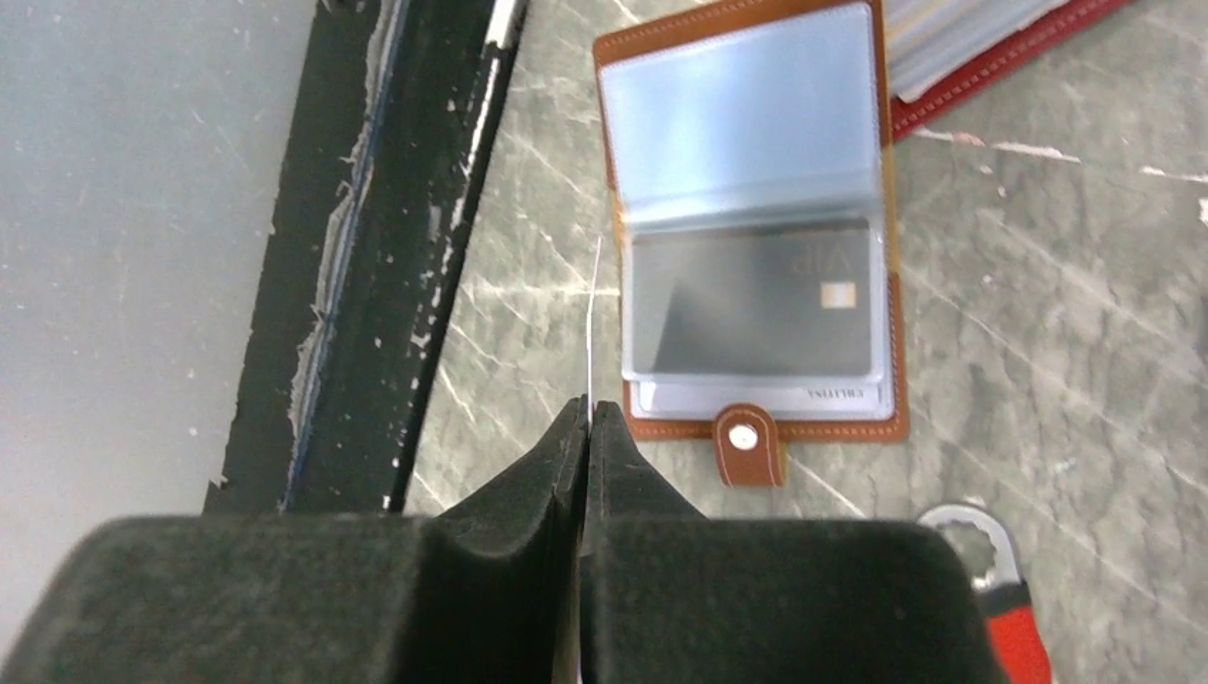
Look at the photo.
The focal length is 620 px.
> Tell me the distance between the camera and the dark grey credit card. Tell me briefly.
22.2 centimeters, roughly.
> Would you mind estimating how wide the dark grey credit card is? Tell me briefly.
Something like 5.2 centimeters.
> Please tell me how long the dark grey credit card is. Tell me briefly.
Looks like 8.5 centimeters.
